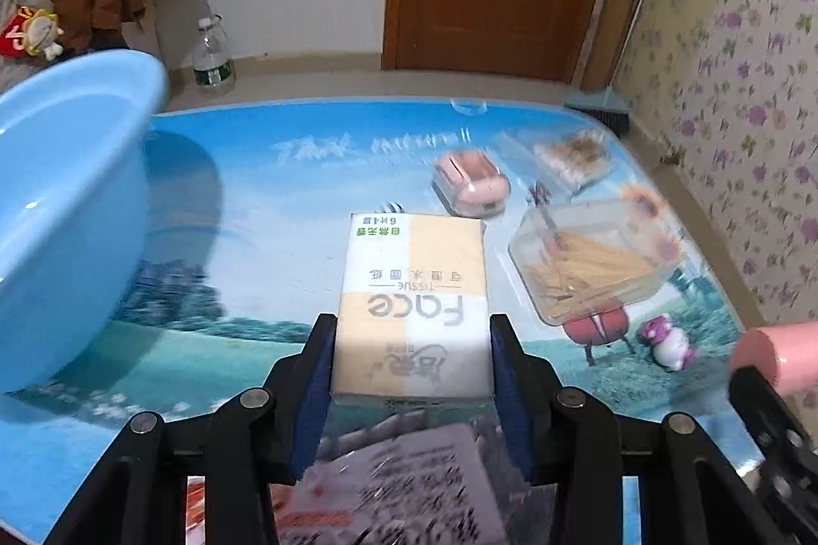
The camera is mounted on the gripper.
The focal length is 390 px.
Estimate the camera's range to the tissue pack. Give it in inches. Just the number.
4
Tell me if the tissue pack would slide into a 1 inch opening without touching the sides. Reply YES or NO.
NO
